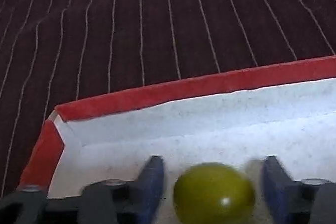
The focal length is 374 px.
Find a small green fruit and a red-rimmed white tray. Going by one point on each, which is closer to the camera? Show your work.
Small green fruit: at (214, 206), depth ≈ 13.7 cm
Red-rimmed white tray: at (268, 75), depth ≈ 17.7 cm
Depths: 13.7 < 17.7
Closer: small green fruit
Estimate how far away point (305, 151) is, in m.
0.177
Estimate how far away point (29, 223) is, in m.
0.073
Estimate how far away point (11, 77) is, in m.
0.273
